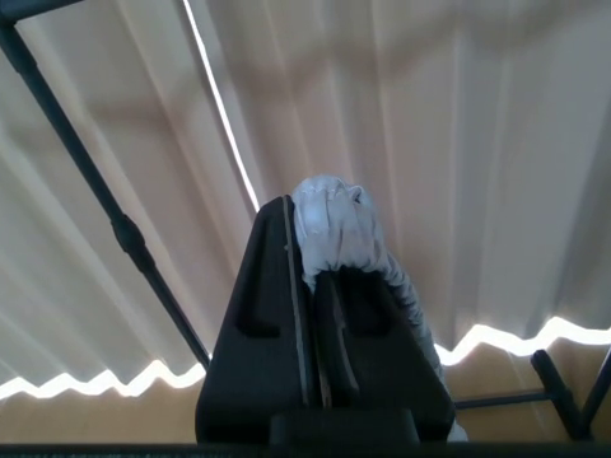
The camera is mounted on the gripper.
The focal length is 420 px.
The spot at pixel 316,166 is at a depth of 84 cm.
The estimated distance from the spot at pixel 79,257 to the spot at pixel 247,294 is 104 cm.
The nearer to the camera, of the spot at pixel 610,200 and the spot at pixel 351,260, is the spot at pixel 351,260.
